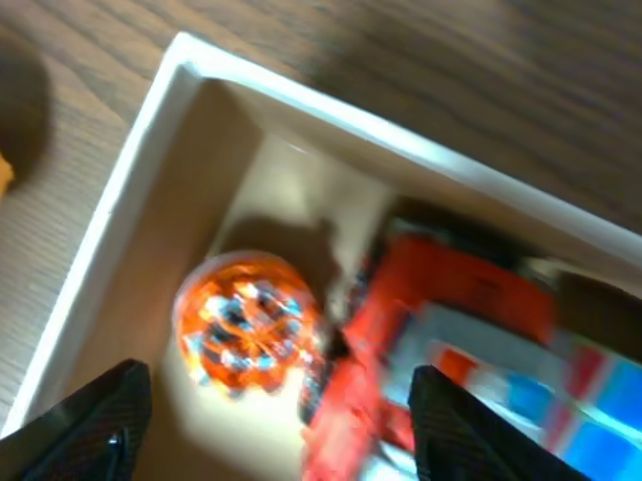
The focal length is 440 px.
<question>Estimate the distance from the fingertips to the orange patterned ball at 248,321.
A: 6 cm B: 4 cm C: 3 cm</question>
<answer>A</answer>
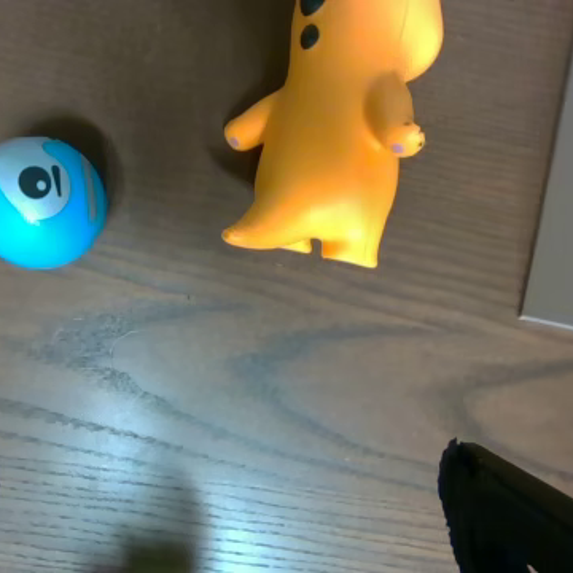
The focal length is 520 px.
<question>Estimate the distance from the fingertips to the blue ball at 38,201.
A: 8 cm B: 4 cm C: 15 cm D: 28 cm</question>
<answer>C</answer>
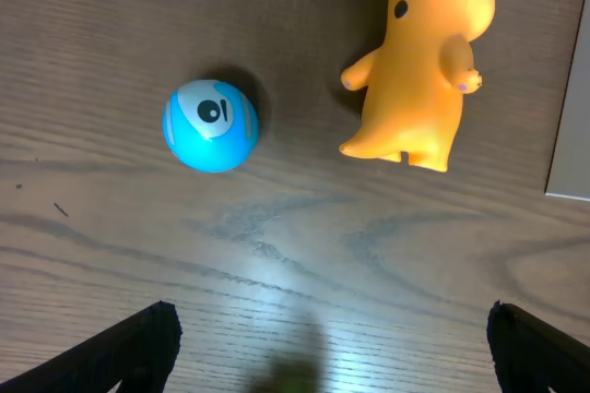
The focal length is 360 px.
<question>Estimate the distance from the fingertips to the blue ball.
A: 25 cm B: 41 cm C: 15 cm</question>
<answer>C</answer>
